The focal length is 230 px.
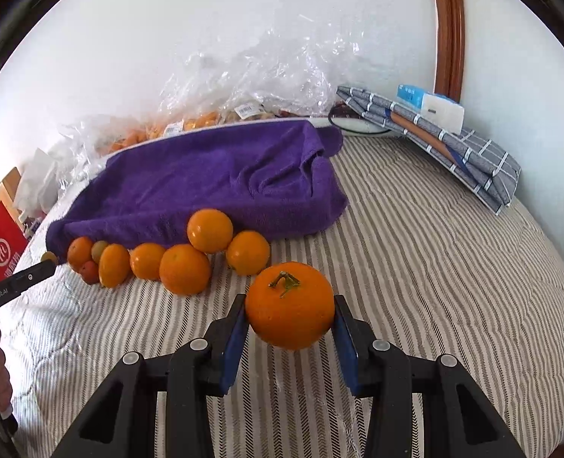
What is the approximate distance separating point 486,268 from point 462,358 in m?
0.096

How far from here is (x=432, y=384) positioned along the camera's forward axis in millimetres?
53

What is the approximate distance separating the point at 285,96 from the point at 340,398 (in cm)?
41.1

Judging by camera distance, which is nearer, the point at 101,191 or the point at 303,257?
the point at 303,257

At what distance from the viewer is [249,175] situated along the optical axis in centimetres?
26.5

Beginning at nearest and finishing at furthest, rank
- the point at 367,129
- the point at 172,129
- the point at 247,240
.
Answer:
1. the point at 247,240
2. the point at 367,129
3. the point at 172,129

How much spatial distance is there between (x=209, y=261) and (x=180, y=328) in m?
0.055

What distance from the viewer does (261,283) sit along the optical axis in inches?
3.98

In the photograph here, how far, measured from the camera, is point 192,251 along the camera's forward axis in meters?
0.161

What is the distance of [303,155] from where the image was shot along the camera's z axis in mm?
246

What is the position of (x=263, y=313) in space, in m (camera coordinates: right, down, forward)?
(-0.008, 0.035, 0.092)

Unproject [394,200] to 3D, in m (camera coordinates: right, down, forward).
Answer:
(0.119, -0.031, 0.227)

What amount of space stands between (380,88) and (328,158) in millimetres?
322

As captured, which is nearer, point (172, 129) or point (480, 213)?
point (480, 213)

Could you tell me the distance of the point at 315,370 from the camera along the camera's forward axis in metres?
0.117

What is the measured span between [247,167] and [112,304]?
0.211 m

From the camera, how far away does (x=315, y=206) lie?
0.603 ft

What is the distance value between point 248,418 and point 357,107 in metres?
0.416

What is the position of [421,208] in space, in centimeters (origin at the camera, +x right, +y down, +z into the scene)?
(14.7, -2.3, 21.5)

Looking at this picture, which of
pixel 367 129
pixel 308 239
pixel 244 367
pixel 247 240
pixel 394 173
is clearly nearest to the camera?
pixel 244 367

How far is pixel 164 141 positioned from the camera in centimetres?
33.7

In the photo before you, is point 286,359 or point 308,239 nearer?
point 286,359

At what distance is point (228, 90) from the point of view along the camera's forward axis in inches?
15.97
